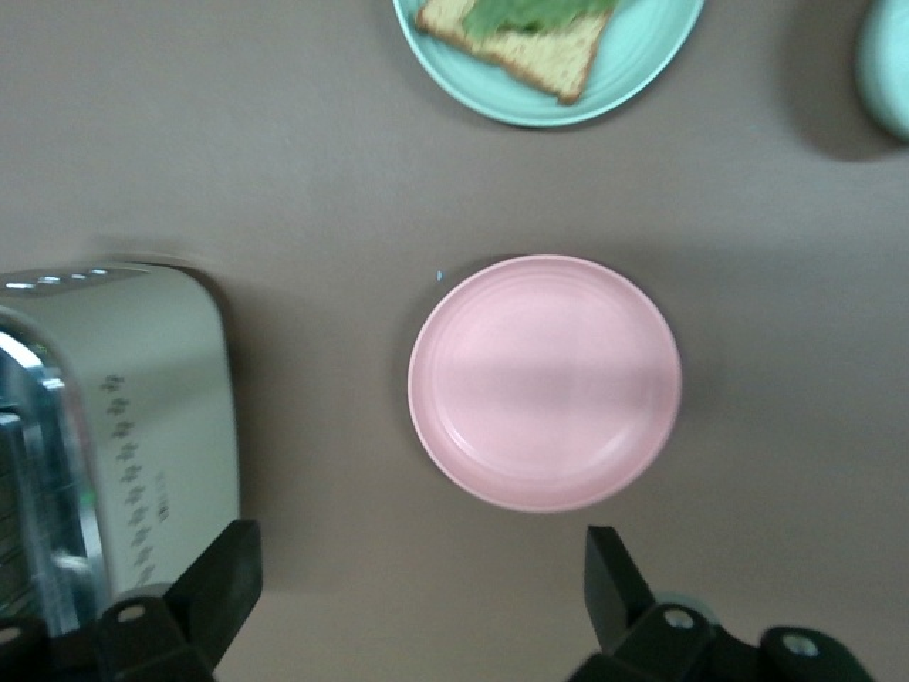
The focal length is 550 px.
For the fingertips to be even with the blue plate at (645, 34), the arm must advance 21.4 cm.
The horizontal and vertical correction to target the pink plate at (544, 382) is 7.6 cm right and 1.1 cm up.
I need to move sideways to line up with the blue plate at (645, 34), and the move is 13.2 cm right.
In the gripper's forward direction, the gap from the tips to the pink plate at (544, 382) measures 26.6 cm.
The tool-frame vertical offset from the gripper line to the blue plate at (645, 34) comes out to 24.8 cm up.
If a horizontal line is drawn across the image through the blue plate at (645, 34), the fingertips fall below it.
